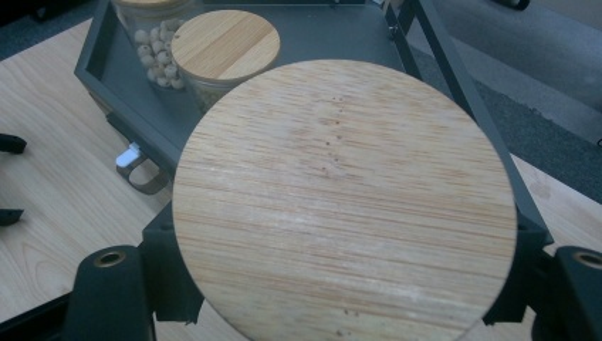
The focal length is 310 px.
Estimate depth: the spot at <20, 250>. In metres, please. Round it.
0.30 metres
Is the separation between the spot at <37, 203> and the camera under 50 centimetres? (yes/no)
Yes
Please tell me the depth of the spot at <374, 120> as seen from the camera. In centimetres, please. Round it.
6 centimetres
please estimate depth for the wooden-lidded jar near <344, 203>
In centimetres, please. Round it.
5 centimetres
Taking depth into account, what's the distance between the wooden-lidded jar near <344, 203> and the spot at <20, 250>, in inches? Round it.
15 inches
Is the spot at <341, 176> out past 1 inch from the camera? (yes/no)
Yes
